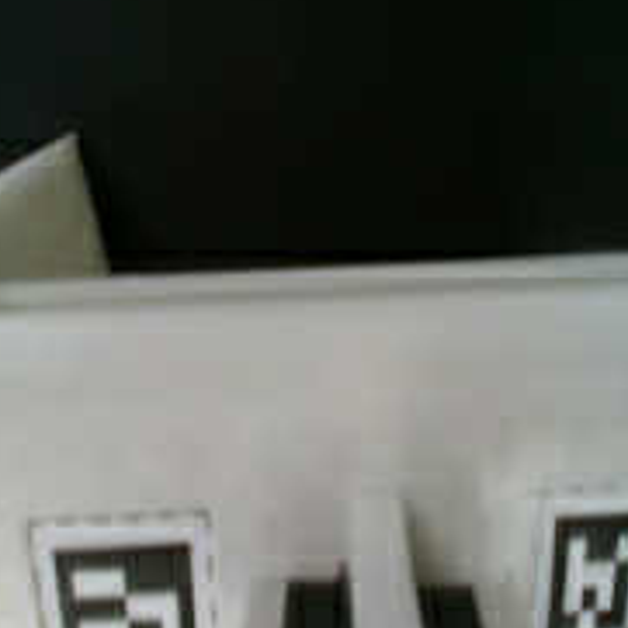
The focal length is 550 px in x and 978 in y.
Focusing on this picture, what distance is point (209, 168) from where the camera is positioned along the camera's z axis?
0.130 meters

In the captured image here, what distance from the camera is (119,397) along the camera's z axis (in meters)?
0.101

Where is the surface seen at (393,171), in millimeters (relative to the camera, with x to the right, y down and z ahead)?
(19, -19, 131)

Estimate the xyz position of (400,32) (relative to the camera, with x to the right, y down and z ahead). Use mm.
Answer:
(20, -36, 125)

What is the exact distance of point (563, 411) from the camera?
10.1cm

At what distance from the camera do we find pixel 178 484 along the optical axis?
104 millimetres

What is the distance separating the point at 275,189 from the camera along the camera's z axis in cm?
13.1

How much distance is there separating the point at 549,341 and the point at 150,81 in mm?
90

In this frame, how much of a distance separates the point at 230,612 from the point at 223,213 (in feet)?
0.171

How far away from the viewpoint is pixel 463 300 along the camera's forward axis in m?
0.097

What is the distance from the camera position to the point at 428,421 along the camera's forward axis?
10.1 centimetres

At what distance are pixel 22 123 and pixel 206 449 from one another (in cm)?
6.4

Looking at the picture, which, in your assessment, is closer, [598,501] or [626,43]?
[598,501]

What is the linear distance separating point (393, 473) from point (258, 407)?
0.027 meters

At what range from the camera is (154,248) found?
133mm

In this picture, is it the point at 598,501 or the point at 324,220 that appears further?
the point at 324,220

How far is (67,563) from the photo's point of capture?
107 mm

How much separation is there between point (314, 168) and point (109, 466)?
5.8cm

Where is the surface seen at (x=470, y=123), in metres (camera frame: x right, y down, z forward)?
(0.037, -0.026, 0.129)

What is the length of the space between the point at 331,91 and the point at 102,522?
0.071m

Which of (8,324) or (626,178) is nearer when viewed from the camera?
(8,324)
